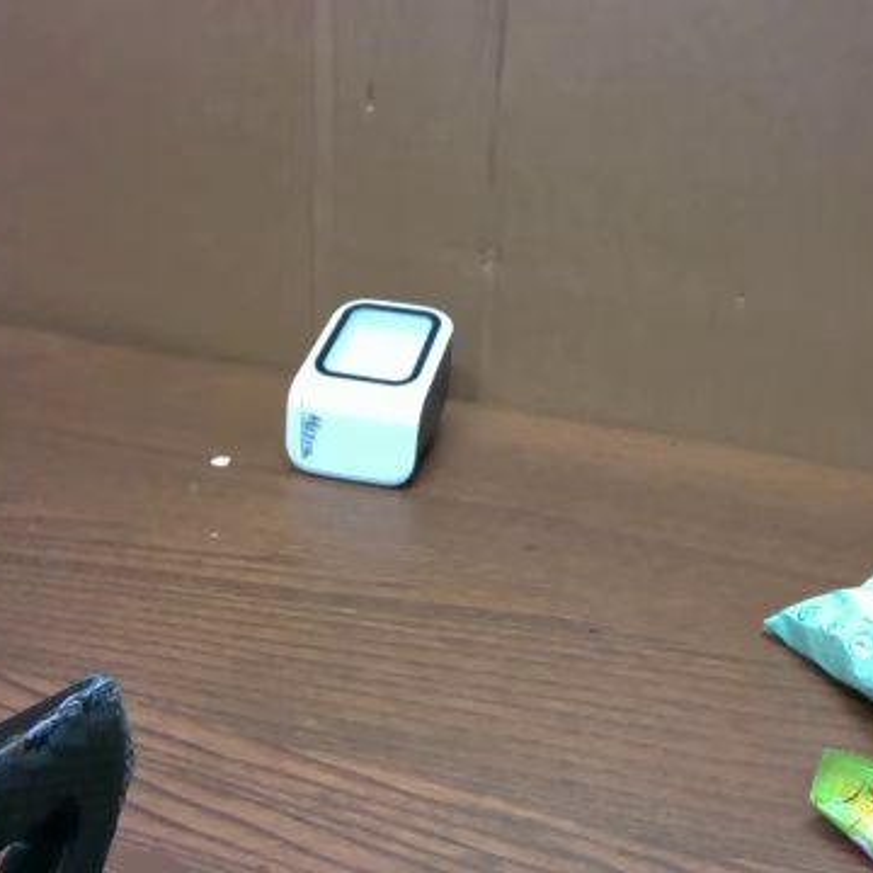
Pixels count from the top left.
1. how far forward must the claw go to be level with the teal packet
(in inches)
8.6 inches
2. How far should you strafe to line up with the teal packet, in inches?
right by 6.5 inches
